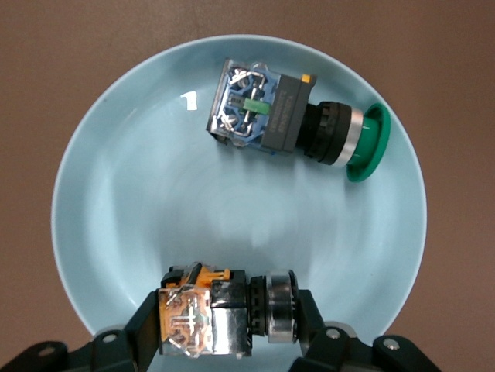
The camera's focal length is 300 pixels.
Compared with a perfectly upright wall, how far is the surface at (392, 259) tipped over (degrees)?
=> 37
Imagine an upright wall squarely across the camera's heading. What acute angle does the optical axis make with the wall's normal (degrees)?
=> 83
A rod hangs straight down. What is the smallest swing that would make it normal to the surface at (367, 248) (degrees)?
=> 13
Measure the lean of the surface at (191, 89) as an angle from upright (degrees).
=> 74
